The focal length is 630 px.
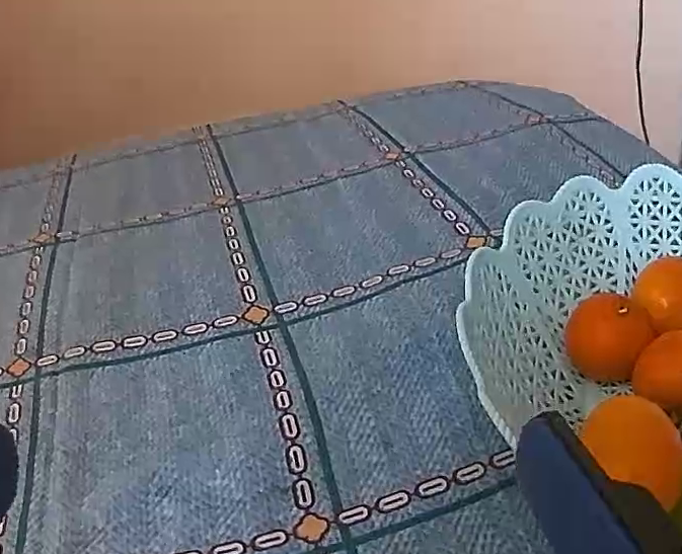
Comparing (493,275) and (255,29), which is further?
(255,29)

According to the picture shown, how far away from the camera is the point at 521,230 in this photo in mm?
274

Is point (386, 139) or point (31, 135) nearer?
point (386, 139)

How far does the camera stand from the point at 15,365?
0.286 meters

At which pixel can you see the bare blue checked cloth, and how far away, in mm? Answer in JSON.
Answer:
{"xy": [172, 386], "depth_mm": 277}

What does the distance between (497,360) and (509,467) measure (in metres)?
0.044

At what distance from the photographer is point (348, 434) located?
0.250 metres

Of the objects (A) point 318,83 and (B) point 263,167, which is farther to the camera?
(A) point 318,83

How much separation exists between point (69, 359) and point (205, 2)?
92.7 cm

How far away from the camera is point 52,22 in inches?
38.35

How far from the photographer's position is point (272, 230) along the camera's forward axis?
1.242 feet

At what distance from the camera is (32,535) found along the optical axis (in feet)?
0.681

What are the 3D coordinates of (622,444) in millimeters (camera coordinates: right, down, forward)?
(85, 50, 169)

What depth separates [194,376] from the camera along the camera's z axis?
0.283 metres

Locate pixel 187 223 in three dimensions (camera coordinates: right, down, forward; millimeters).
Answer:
(-98, -34, 391)

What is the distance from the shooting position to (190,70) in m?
1.095

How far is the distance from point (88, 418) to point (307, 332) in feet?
0.368

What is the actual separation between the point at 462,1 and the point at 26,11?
0.845 meters
